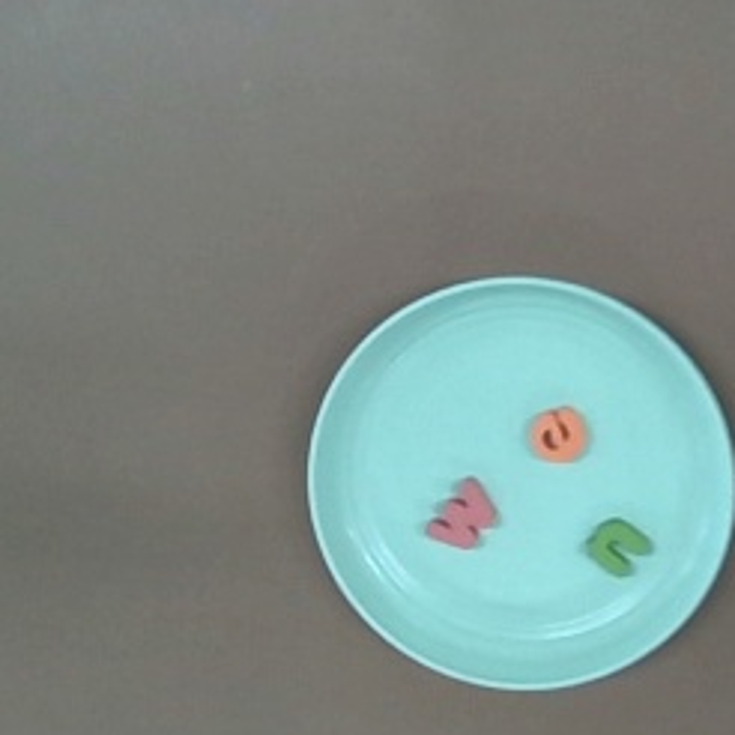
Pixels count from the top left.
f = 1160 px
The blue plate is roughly 197 millimeters across.
